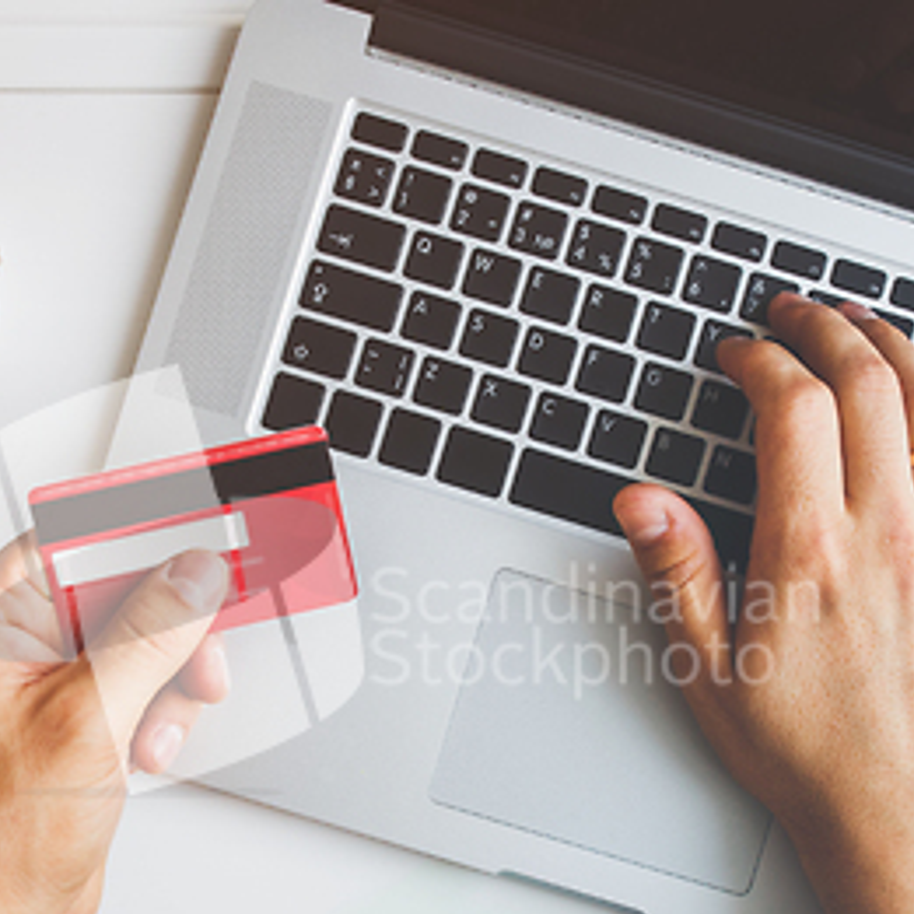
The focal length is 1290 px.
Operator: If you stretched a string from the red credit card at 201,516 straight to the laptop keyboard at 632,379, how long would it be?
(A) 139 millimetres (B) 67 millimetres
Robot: (A) 139 millimetres
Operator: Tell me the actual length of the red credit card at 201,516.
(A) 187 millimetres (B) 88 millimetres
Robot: (B) 88 millimetres
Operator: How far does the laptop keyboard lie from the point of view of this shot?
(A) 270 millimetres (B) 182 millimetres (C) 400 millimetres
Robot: (C) 400 millimetres
